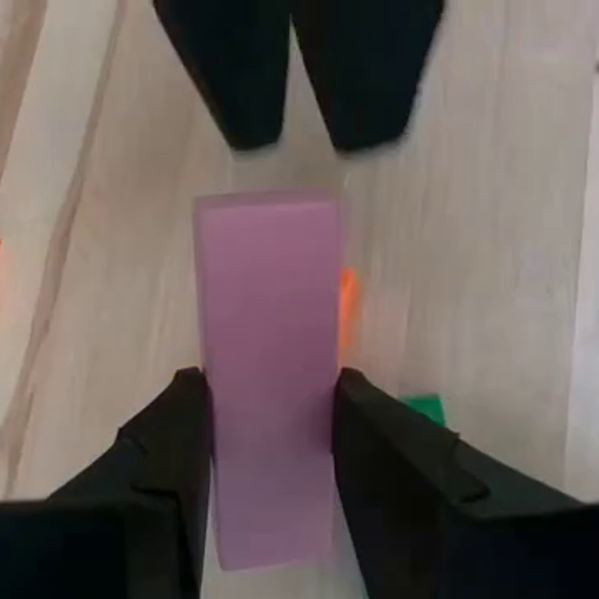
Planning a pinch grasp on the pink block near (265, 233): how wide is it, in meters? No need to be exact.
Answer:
0.02
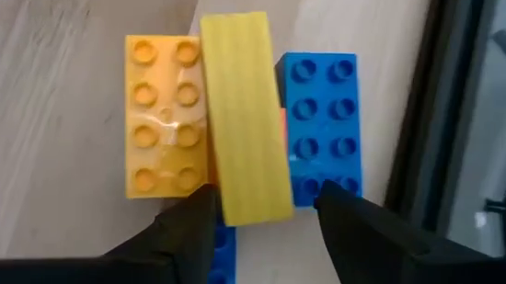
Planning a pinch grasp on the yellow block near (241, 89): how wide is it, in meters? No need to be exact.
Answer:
0.02
